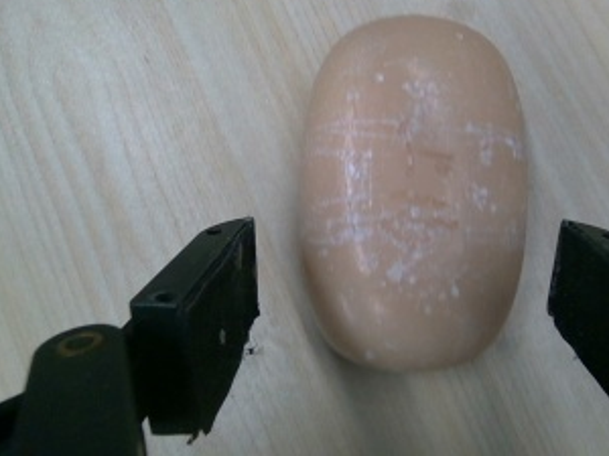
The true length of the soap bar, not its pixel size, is 89 mm.
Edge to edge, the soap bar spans 56 mm.
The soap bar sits 103 mm from the camera.
